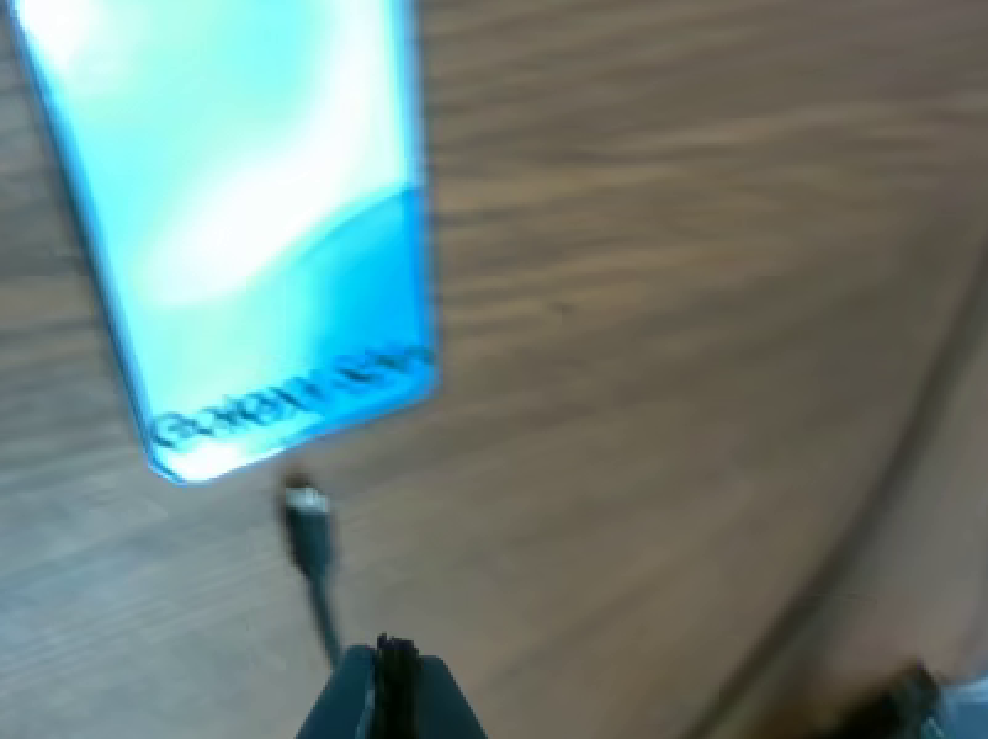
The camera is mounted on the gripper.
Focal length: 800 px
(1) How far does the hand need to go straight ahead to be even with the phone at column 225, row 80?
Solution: approximately 9.3 cm
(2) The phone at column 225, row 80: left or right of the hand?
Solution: left
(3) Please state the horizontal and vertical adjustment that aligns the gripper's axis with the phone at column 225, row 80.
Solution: left 3.4 cm / up 6.1 cm
